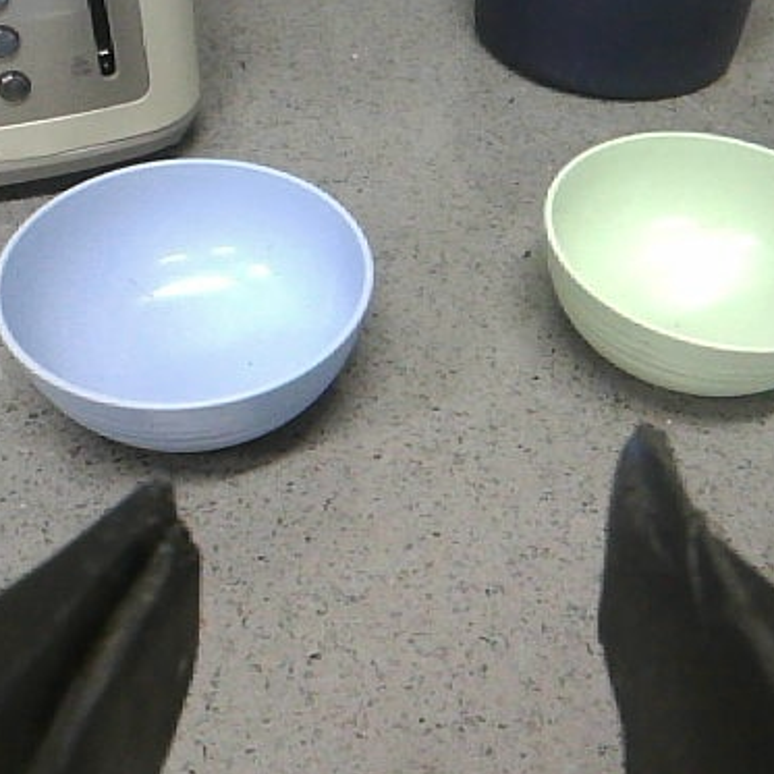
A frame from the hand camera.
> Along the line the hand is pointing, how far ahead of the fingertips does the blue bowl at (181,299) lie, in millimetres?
The blue bowl at (181,299): 302 millimetres.
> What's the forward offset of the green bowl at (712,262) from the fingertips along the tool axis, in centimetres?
About 34.4 centimetres, forward only.
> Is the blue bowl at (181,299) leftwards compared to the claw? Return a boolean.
True
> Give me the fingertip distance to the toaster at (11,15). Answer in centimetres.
The fingertips are 37.4 centimetres from the toaster at (11,15).
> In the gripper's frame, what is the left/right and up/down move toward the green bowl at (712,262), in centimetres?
The alignment correction needed for the green bowl at (712,262) in the gripper's frame is 13.7 centimetres to the right and 5.9 centimetres down.
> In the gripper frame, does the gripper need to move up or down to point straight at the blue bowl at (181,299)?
For pointing at the blue bowl at (181,299), the required vertical shift in the end effector's frame is down.
